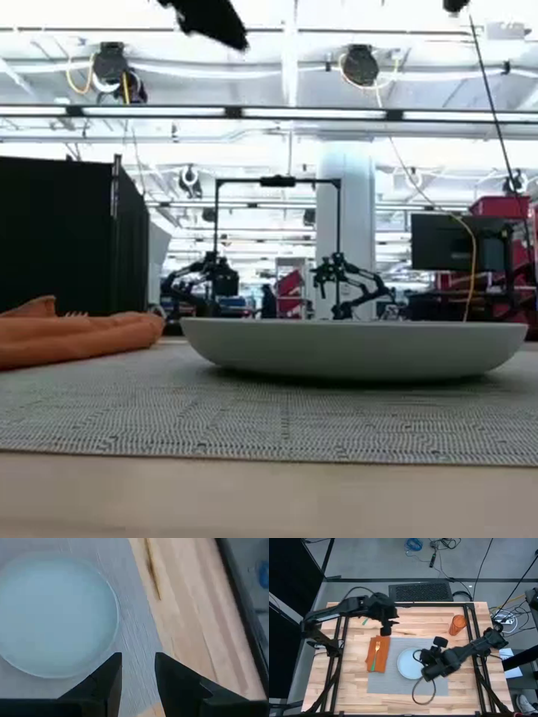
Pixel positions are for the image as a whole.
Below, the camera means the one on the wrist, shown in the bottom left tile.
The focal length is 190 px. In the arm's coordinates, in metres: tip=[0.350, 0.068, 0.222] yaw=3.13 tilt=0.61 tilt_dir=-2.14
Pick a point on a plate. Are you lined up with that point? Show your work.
Plate: at (49, 614)
Where the gripper would land if it went straight down: (80, 655)
Gap right in the image: about -0.051 m
Gap up in the image: about 0.066 m
Image right, in the arm's axes = (cos(yaw), sin(yaw)) = (cos(3.13), sin(3.13)) = (-1.000, 0.012)
Image up, in the arm's axes = (-sin(yaw), cos(yaw)) = (-0.012, -1.000)
Move = gap right * image right + gap up * image up = -0.051 * (-1.000, 0.012) + 0.066 * (-0.012, -1.000) = (0.050, -0.067) m
New position = tip + move = (0.350, 0.068) + (0.050, -0.067) = (0.400, 0.001) m
Length of the move = sqrt(0.050^2 + (-0.067)^2) = 0.084 m
Lined up (within 0.02 m)? 0.084 >= 0.02, so no
